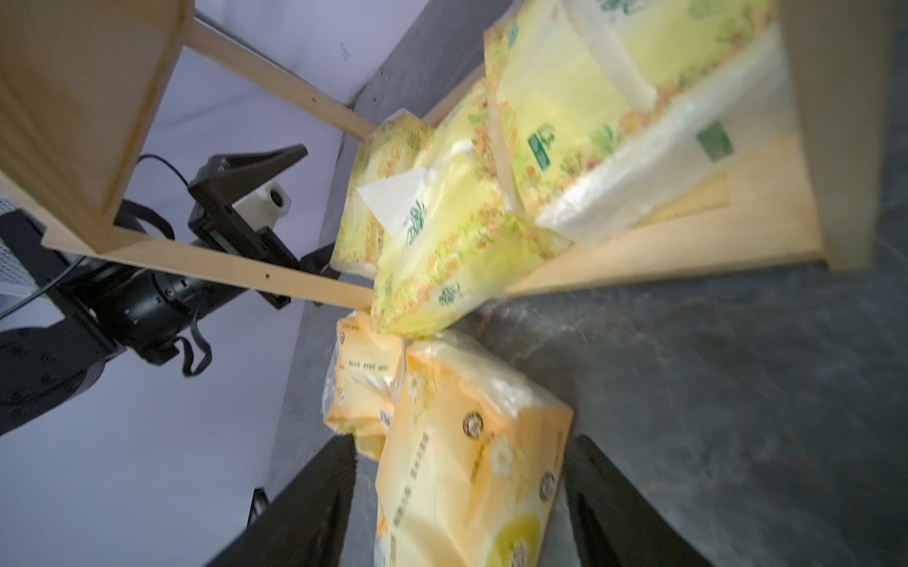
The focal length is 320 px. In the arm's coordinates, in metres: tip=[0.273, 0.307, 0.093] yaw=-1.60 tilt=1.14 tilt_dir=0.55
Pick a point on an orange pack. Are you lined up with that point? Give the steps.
Orange pack: pixel (472, 471)
Where the gripper would land if it went straight down: (597, 447)
Error right in the picture: about -0.040 m
Error up in the picture: about -0.009 m
Picture right, in the arm's axes = (cos(yaw), sin(yaw)) = (cos(-1.60), sin(-1.60)) = (-0.029, -1.000)
Picture up, in the arm's axes = (-sin(yaw), cos(yaw)) = (1.000, -0.029)
Move = error right * picture right + error up * picture up = -0.040 * (-0.029, -1.000) + (-0.009) * (1.000, -0.029) = (-0.008, 0.040) m
Target = tip + move = (0.273, 0.307) + (-0.008, 0.040) = (0.265, 0.347) m
Distance to move = sqrt((-0.008)^2 + 0.040^2) = 0.041 m
Lined up (within 0.02 m)? 0.041 >= 0.02, so no
